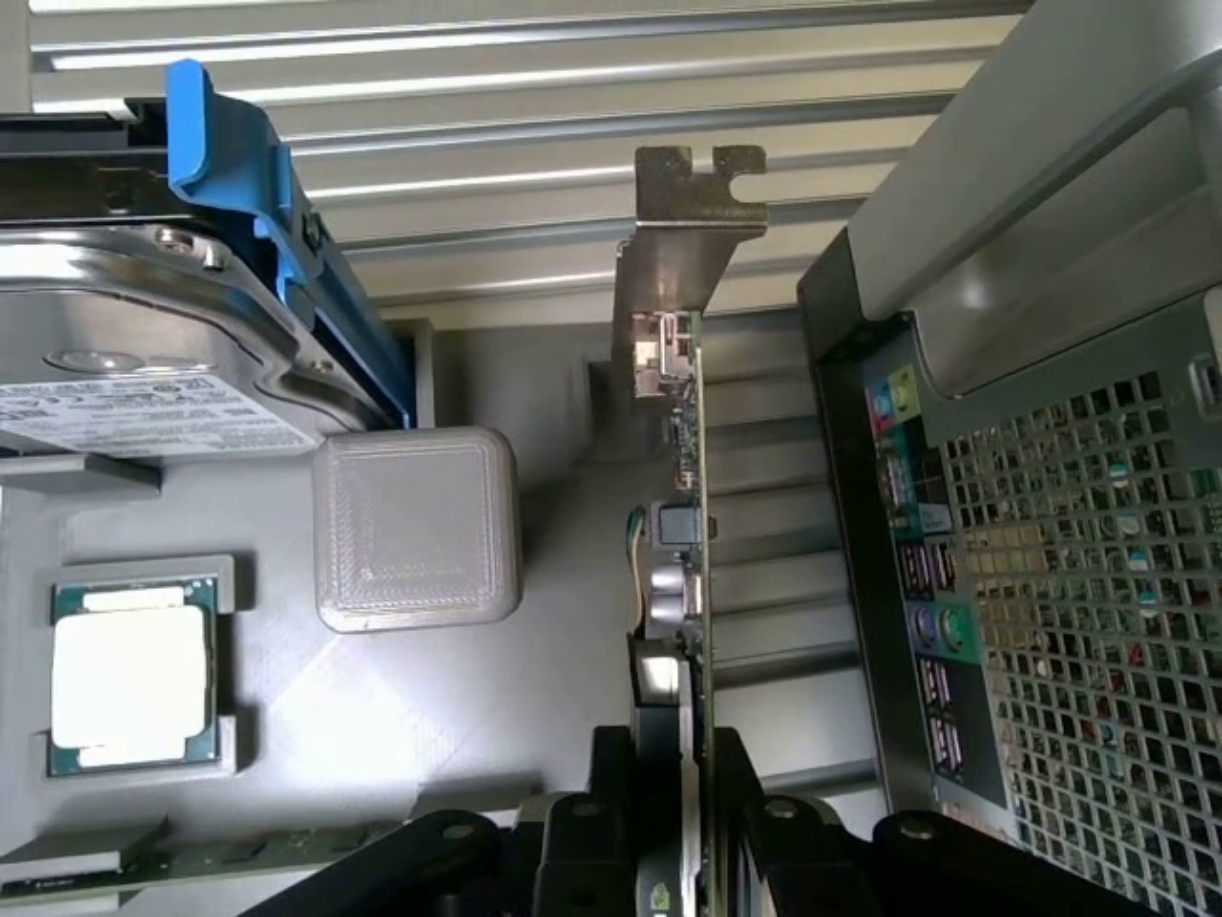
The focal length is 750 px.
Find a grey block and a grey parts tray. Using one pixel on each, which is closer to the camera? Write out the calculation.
Grey block: at (417, 528), depth ≈ 10.8 cm
Grey parts tray: at (497, 726), depth ≈ 23.9 cm
Depths: 10.8 < 23.9
Answer: grey block
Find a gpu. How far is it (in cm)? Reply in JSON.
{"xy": [692, 556], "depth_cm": 13.2}
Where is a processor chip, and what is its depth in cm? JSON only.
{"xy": [130, 671], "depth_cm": 21.8}
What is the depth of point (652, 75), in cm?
28.2
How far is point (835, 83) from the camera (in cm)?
28.6
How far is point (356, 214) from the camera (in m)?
0.269
